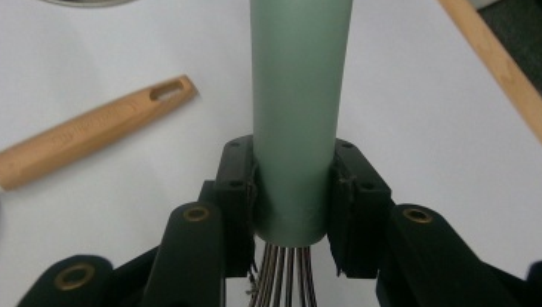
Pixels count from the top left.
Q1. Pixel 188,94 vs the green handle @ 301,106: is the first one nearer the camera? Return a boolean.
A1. False

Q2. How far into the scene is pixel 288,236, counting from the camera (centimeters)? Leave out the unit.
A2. 9.2

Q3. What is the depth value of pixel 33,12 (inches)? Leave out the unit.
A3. 7.9

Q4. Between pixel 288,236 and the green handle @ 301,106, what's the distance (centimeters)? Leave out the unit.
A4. 3.8

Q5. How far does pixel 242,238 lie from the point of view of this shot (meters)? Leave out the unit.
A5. 0.078

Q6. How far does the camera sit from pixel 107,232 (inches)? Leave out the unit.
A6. 7.2

